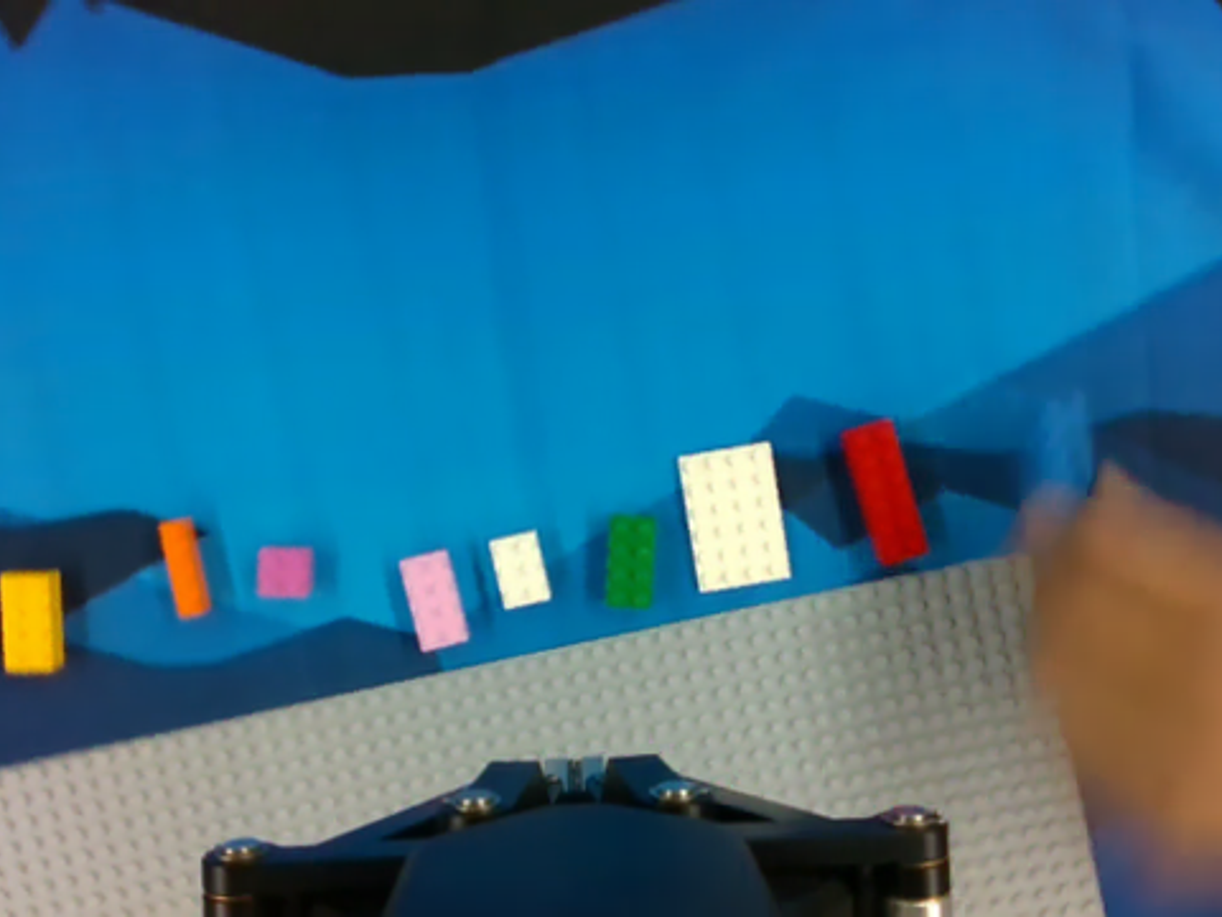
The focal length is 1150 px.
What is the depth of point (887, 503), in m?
0.394
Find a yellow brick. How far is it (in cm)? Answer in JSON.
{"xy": [31, 589], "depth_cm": 39.2}
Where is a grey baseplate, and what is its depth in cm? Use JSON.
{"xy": [841, 701], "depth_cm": 40.8}
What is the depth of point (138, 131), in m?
0.389
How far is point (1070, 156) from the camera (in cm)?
39.4
